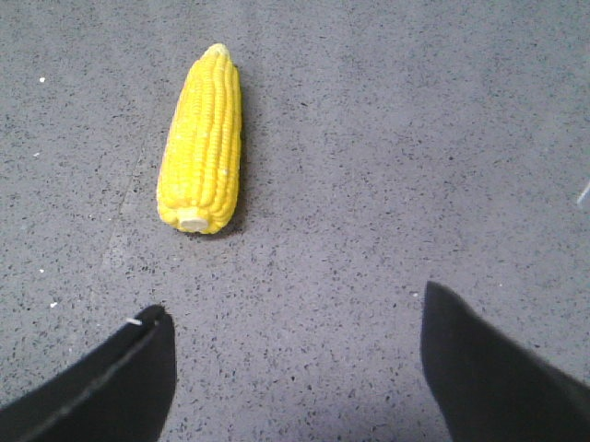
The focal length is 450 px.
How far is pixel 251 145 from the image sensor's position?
35.7 cm

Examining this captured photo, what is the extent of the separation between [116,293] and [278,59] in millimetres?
254

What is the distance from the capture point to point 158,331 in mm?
102

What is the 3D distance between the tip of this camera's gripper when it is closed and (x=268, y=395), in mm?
147

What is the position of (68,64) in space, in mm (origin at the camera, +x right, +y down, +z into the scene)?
(-202, -131, 414)

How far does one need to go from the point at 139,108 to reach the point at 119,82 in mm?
40

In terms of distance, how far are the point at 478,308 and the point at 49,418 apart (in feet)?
0.835

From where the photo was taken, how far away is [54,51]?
16.77 inches

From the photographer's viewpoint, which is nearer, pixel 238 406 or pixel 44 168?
pixel 238 406

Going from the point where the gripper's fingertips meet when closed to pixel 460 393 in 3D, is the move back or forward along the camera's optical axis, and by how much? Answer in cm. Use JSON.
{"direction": "back", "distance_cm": 2.1}

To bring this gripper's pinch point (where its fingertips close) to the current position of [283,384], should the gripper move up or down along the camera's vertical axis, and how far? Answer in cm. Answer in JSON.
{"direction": "down", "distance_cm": 6.3}

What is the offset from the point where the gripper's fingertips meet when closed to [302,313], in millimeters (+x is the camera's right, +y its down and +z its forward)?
(3, 30, 157)

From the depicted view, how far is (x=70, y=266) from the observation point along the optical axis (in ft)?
0.964

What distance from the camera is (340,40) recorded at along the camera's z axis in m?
0.435

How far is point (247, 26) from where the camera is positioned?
1.479 ft

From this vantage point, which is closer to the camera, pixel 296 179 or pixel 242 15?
pixel 296 179

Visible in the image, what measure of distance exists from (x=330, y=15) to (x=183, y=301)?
329mm

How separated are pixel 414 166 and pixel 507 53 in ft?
0.561

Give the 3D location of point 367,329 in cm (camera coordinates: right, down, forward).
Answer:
(4.4, 7.0, 26.7)

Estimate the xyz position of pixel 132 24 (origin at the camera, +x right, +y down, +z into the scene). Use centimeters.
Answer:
(-15.8, -18.4, 45.4)

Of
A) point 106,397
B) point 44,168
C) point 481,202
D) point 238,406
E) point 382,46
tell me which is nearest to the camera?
point 106,397

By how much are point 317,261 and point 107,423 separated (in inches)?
8.67

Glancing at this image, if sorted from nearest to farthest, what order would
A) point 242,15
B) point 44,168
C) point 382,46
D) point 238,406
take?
1. point 238,406
2. point 44,168
3. point 382,46
4. point 242,15

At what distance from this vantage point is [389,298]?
0.913 feet

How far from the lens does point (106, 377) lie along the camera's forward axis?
81 millimetres

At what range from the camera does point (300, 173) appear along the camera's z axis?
33.9 cm

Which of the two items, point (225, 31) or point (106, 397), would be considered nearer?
point (106, 397)
